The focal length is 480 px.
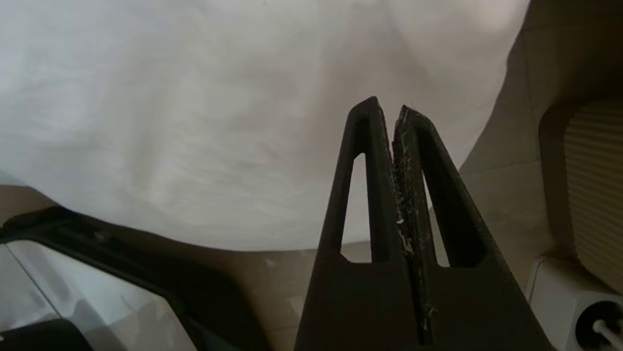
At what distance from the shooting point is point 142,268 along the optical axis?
56.7 cm

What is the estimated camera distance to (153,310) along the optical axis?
54.5 cm

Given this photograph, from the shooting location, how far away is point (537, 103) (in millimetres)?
744

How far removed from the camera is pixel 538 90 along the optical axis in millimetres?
737

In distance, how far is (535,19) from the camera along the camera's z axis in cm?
70.8

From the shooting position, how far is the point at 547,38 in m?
0.71
